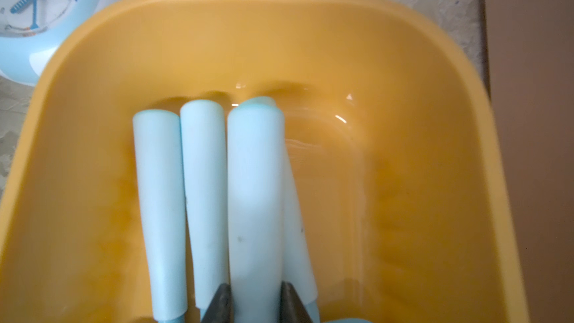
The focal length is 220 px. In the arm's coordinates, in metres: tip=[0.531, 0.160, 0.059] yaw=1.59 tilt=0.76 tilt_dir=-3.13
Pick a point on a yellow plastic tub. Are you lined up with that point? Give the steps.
Yellow plastic tub: pixel (373, 84)
Where the gripper would land if lowered straight down: (255, 302)
Error right in the image: about 0.061 m
Error up in the image: about 0.096 m
Image right, in the arm's axes = (cos(yaw), sin(yaw)) = (cos(1.59), sin(1.59)) = (-0.019, 1.000)
Image up, in the arm's axes = (-sin(yaw), cos(yaw)) = (-1.000, -0.019)
Move = error right * image right + error up * image up = 0.061 * (-0.019, 1.000) + 0.096 * (-1.000, -0.019) = (-0.097, 0.059) m
New position = tip + move = (0.531, 0.160) + (-0.097, 0.059) = (0.434, 0.219) m
Length of the move = sqrt((-0.097)^2 + 0.059^2) = 0.114 m
Lined up (within 0.02 m)? 0.114 >= 0.02, so no
